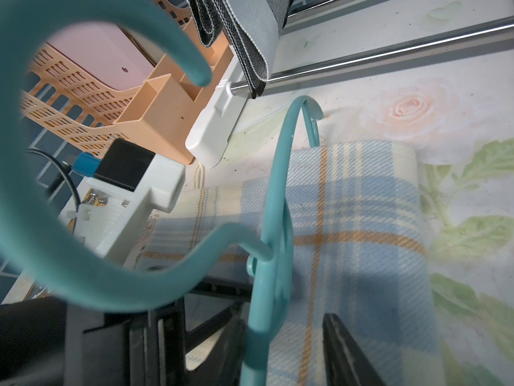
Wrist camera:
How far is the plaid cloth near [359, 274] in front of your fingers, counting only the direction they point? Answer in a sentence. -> The approach-axis offset between the TCP and the plaid cloth near [359, 274] is 4.9 cm.
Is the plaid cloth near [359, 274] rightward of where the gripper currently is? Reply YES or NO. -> YES
